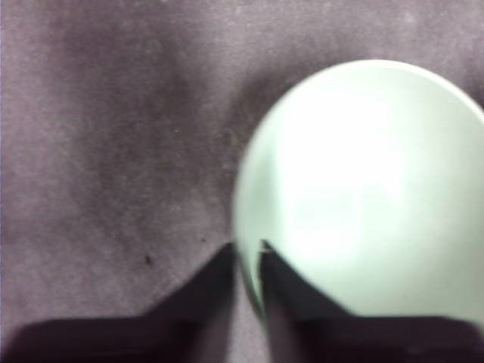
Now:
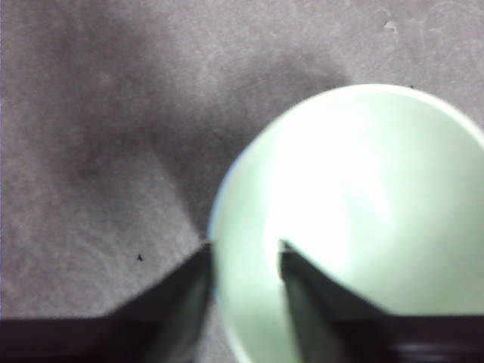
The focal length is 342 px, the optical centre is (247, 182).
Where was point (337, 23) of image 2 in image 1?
out of view
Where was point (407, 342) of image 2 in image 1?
on the gripper
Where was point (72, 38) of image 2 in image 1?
out of view
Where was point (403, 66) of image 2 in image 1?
out of view
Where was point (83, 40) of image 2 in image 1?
out of view
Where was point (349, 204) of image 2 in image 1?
out of view
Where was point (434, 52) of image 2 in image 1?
out of view
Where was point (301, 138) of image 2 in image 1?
out of view
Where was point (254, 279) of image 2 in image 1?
out of view
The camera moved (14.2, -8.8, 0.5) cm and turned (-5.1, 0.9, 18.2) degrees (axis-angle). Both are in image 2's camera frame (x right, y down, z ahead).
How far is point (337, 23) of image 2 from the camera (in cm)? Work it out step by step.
Match in image 1: out of view, so can't triangulate
Depth by eye ≈ 24.3 cm
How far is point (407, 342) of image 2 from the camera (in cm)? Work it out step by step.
Match in image 1: it moves with the camera, so can't triangulate
Depth by eye ≈ 5.3 cm
